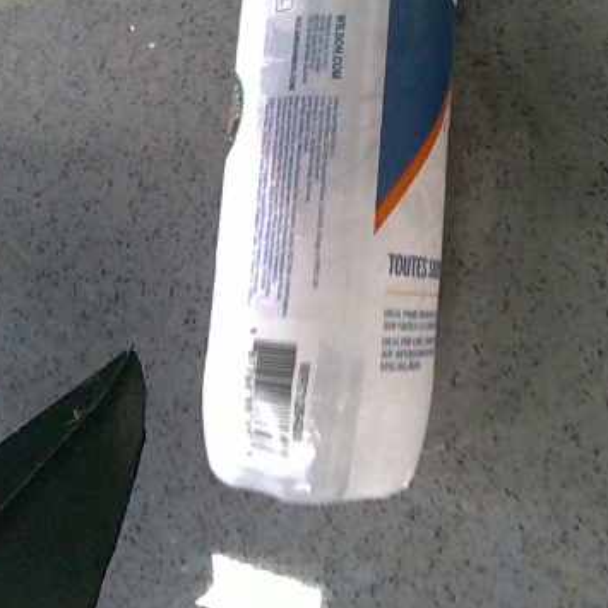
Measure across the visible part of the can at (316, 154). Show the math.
Real span ≈ 6.8 cm
Endpoints: (229, 146), (446, 167)
Span in pixels = √((446 - 229)² + (167 - 146)²) = 218 px
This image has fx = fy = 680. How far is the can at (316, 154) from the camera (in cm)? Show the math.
Distance from the camera = focal length · real span / span in pixels = 680 · 6.8 / 218 = 21.2 cm
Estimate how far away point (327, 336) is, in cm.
19.1
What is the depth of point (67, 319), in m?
0.324
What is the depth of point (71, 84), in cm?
34.5
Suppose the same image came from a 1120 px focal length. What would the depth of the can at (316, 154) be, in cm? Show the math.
Distance from the camera = focal length · real span / span in pixels = 1120 · 6.8 / 218 = 34.9 cm
